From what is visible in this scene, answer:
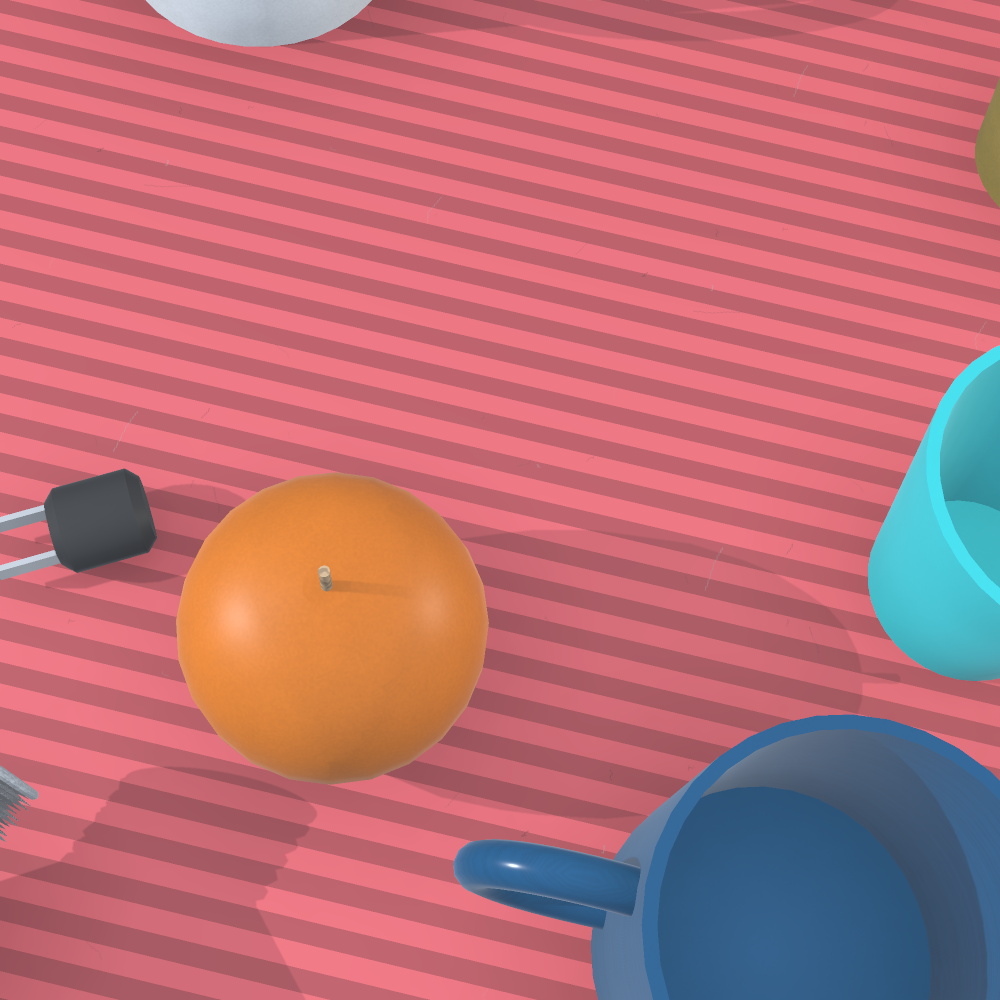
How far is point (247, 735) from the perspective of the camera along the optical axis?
0.303 metres

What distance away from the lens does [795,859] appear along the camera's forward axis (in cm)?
34.5

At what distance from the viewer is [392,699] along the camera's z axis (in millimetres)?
299

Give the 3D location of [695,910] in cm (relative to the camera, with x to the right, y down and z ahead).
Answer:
(4.8, 10.0, 33.9)

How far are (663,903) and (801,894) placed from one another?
0.034 m

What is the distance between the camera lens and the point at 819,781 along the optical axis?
0.333m

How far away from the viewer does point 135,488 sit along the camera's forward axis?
0.354 meters

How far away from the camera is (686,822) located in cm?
34.6

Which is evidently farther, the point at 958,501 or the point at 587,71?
the point at 587,71

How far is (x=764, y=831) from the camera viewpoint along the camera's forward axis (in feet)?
1.137

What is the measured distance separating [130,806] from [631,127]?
243 millimetres

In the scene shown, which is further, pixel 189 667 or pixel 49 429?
pixel 49 429

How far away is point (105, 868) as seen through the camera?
0.338m

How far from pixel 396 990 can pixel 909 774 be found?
0.430 feet

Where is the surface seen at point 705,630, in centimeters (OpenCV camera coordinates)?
(5.4, 3.5, 36.8)

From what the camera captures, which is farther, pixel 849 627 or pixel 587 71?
pixel 587 71
